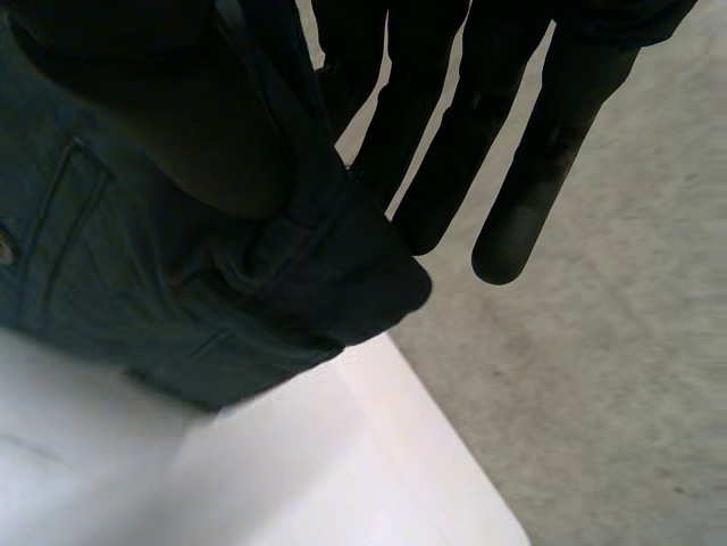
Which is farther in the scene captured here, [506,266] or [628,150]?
[628,150]

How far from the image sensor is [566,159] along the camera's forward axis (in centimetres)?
12.1

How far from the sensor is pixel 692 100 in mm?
507

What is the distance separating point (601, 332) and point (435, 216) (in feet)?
1.774

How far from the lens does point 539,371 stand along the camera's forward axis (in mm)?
629

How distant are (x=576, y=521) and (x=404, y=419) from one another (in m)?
0.290

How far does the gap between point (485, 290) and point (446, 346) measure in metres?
0.108

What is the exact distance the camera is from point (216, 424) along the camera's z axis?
40.5 cm

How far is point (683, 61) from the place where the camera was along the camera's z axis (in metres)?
0.505

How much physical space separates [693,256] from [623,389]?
187 mm

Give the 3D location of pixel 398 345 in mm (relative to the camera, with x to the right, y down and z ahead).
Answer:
(63, 123, 726)

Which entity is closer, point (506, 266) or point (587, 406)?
point (506, 266)

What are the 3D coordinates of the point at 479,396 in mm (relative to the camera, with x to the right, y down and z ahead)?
(182, 192, 675)

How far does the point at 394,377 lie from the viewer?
649 millimetres

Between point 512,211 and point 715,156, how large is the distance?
0.538 meters

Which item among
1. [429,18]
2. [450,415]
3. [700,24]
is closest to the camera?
[429,18]

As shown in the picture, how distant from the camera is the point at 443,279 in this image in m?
0.675

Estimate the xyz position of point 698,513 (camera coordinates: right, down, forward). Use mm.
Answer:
(421, 303, 552)

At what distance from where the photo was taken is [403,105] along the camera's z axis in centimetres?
13.8

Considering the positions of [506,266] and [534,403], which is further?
[534,403]

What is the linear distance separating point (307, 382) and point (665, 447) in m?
0.460

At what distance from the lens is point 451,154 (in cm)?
13.5

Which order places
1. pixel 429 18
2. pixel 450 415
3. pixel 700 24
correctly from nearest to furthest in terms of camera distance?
1. pixel 429 18
2. pixel 700 24
3. pixel 450 415
